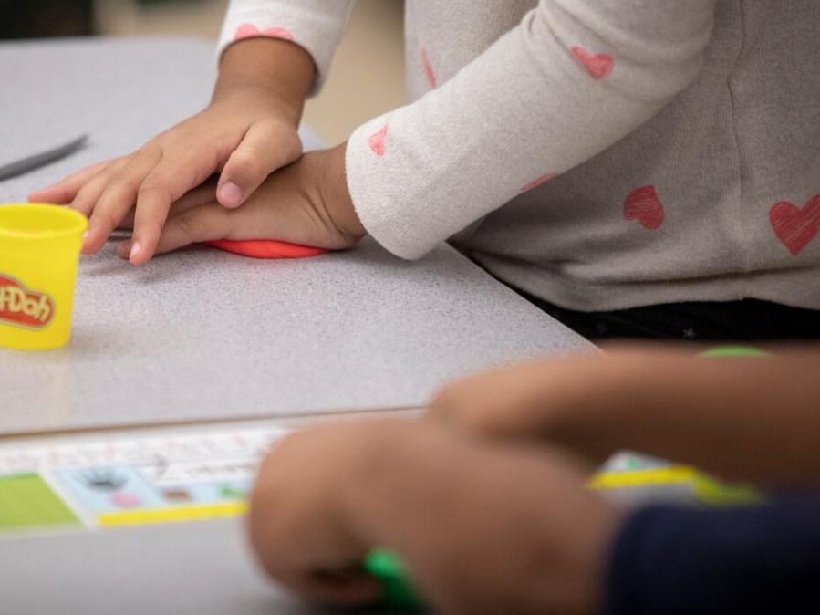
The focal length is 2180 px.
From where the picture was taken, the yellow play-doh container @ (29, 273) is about 110.8 cm away.
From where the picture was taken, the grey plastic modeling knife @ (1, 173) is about 138.1 cm away.
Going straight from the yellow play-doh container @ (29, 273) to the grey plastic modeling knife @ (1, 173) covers 28.3 cm.
